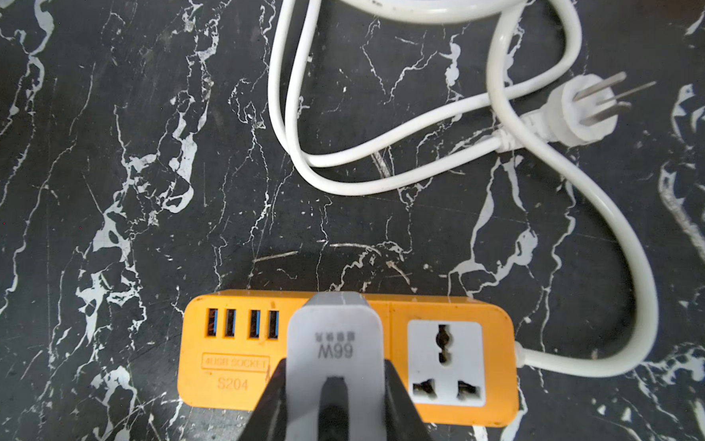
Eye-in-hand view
Operator: Checking: how far is the point at (x=357, y=416) from my camera right now?
Robot: 0.07 meters from the camera.
Operator: what is distance between the point at (x=357, y=416) and the point at (x=261, y=323)
Robot: Straight line: 0.07 meters.
Operator: depth of the point at (x=153, y=400)
Robot: 0.15 meters or so.
Operator: farther from camera: the point at (x=130, y=317) or the point at (x=141, y=31)?
Robot: The point at (x=141, y=31) sits farther back.
Operator: is the point at (x=641, y=163) nearer to camera compared to the point at (x=261, y=323)
(Y/N)
Robot: N.
Operator: How much is the distance from the point at (x=641, y=163) to the point at (x=130, y=317)?
Robot: My estimate is 0.31 meters.
